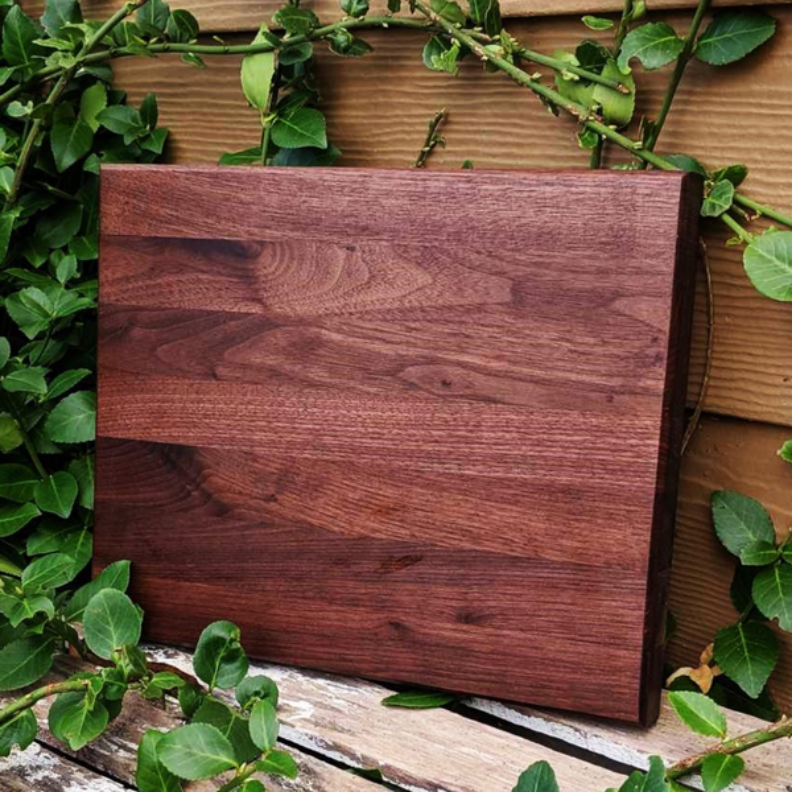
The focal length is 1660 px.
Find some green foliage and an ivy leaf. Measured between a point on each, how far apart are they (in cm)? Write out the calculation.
Green foliage: at (698, 713), depth ≈ 87.2 cm
Ivy leaf: at (259, 74), depth ≈ 108.8 cm
Difference across the image ≈ 45.3 cm
Depth difference = 108.8 − 87.2 = 21.6 cm
Total distance = √(difference across the image² + depth difference²) = √(45.3² + 21.6²) = 50.2 cm
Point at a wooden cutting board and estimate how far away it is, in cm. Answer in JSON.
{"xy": [401, 420], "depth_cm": 96.5}
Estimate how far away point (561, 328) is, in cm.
92.8
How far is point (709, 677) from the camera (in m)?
1.002
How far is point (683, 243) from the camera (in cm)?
90.9
